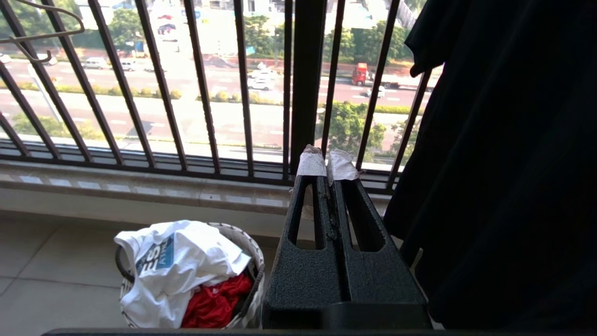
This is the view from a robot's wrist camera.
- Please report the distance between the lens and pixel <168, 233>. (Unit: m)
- 0.899 m
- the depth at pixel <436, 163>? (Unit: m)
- 0.524 m
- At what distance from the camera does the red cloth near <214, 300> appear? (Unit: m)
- 0.753 m
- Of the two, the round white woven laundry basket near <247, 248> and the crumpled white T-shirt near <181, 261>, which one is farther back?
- The round white woven laundry basket
